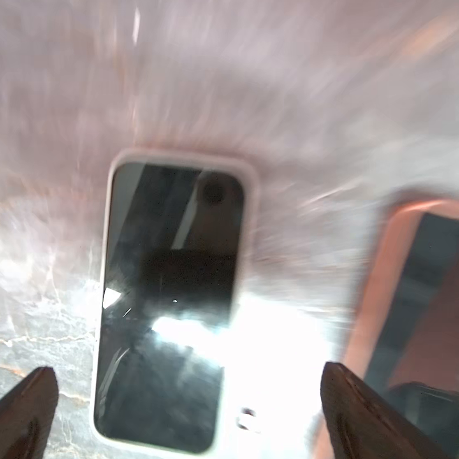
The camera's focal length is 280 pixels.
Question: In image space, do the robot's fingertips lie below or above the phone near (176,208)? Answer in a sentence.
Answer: In the image, the robot's fingertips are below the phone near (176,208).

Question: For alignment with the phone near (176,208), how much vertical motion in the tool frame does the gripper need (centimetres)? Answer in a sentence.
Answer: On the wrist cam picture, the phone near (176,208) is away from where the fingers aim, vertically, by 2.6 cm up.

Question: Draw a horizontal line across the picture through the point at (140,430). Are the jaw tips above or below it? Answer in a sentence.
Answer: In the picture, the jaw tips are above the point at (140,430).

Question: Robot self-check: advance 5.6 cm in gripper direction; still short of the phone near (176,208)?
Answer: yes

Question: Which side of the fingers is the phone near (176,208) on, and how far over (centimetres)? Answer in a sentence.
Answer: Laterally, the phone near (176,208) lies away from the gripper tips by 0.7 cm left.

